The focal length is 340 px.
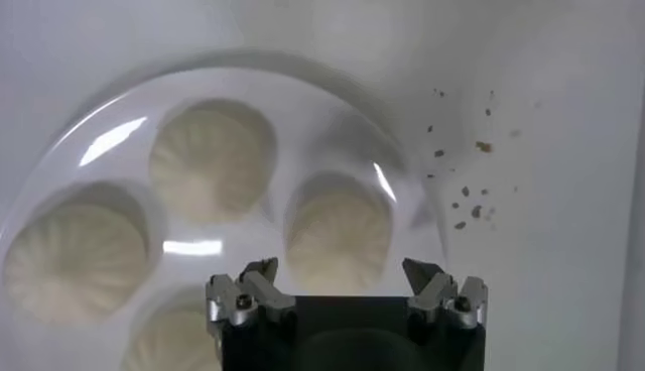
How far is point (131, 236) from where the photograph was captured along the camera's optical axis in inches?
9.57

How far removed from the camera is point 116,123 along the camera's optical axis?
0.232 meters

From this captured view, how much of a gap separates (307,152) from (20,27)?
0.741ft

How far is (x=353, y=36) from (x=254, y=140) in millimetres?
115

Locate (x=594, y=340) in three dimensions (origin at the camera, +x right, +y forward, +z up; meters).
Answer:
(0.238, 0.295, -0.134)

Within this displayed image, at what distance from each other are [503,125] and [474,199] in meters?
0.067

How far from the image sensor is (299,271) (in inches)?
10.06

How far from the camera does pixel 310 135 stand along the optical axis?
0.255 meters

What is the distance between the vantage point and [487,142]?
0.280 m

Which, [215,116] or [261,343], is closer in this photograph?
[261,343]

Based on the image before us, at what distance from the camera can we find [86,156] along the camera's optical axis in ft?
0.762

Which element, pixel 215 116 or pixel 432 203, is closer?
pixel 215 116

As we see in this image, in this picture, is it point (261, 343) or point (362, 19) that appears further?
point (362, 19)

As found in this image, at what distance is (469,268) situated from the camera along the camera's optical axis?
281 millimetres

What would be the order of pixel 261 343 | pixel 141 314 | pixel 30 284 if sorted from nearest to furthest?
pixel 261 343, pixel 30 284, pixel 141 314

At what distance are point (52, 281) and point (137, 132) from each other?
0.371ft

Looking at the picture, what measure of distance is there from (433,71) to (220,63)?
17.1cm

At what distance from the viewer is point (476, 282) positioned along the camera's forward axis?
0.560 feet

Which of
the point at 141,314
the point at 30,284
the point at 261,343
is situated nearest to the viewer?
the point at 261,343

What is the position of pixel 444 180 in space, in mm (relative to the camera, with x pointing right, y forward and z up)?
(99, 277, 7)

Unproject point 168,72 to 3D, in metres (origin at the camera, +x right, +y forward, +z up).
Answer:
(-0.120, 0.253, 0.089)

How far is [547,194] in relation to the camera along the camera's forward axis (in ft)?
0.942

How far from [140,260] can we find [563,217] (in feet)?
1.140
